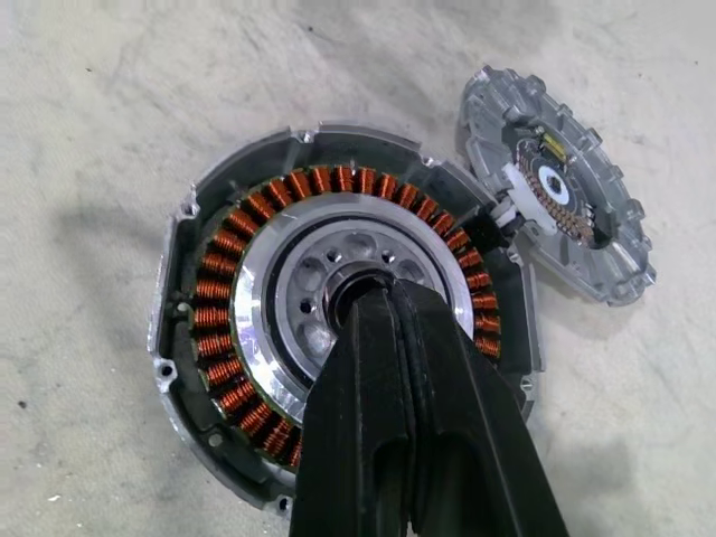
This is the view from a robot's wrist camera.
depth to point (225, 308) - 10.6 centimetres
viewer distance to the motor housing at (224, 336) - 10.4 centimetres
point (273, 85) camera range - 15.7 centimetres
point (478, 54) camera distance - 19.8 centimetres
range to point (269, 373) - 10.1 centimetres
Euclidean distance point (284, 377) to the motor housing at (224, 336) - 1.7 centimetres
camera-to-point (284, 377) distance - 10.2 centimetres
